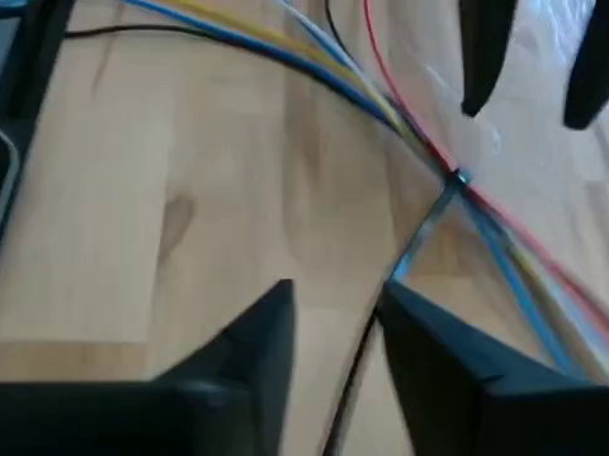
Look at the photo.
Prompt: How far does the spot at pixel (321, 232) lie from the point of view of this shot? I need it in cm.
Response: About 15.8 cm

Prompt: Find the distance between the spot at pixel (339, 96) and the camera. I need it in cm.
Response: About 18.7 cm

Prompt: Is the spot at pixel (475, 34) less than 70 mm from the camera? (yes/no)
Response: No

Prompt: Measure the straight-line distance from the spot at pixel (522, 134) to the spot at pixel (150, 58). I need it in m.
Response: About 0.173 m

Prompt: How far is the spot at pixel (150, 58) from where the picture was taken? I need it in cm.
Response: About 18.2 cm

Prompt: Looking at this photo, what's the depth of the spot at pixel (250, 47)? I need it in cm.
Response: About 19.2 cm

